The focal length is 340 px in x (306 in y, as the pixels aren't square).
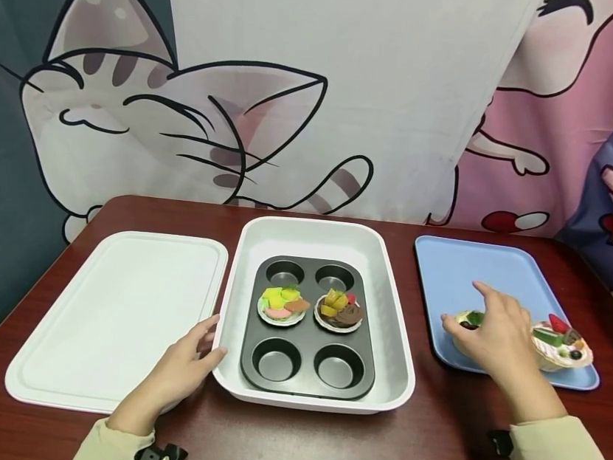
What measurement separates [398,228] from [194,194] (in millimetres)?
456

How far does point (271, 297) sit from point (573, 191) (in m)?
0.58

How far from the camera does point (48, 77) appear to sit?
541mm

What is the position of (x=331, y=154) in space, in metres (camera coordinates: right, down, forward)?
(0.046, -0.158, 0.671)

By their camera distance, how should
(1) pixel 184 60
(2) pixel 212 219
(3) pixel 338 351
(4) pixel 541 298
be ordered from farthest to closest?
(2) pixel 212 219 → (4) pixel 541 298 → (1) pixel 184 60 → (3) pixel 338 351

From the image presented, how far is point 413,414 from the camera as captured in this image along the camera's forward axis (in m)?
0.45

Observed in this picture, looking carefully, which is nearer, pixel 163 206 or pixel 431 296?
pixel 431 296

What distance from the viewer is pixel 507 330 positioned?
15.66 inches

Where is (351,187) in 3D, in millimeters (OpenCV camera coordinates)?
(92, -97, 725)

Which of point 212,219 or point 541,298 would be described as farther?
point 212,219

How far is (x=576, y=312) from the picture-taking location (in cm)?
62.4

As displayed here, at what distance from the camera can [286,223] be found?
2.138 ft

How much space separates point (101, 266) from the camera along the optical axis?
53.5 cm

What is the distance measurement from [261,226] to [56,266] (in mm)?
379

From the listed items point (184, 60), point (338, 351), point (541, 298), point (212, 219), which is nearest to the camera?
point (338, 351)

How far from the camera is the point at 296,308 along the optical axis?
0.50 m

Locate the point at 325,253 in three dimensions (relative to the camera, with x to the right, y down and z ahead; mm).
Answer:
(34, 49, 642)

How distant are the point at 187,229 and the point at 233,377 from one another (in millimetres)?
373

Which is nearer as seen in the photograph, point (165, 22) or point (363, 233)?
point (165, 22)

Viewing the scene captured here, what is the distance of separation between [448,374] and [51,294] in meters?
0.63

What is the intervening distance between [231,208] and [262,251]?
0.21 m

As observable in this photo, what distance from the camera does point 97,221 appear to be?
679 mm

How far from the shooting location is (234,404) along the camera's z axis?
0.43 meters
